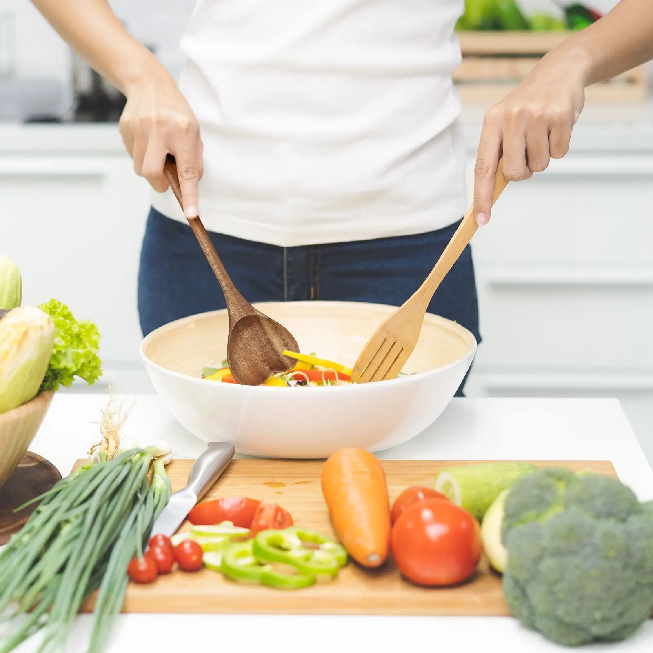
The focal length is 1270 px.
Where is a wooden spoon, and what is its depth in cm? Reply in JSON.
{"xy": [243, 316], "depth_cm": 117.8}
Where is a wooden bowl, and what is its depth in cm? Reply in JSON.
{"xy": [307, 406], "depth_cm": 102.8}
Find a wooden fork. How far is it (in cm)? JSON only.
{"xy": [414, 310], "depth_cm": 113.8}
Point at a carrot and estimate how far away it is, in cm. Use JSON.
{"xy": [358, 505], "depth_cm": 92.6}
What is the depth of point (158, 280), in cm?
139.3
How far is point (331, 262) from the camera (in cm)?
133.7
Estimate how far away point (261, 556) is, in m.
0.90
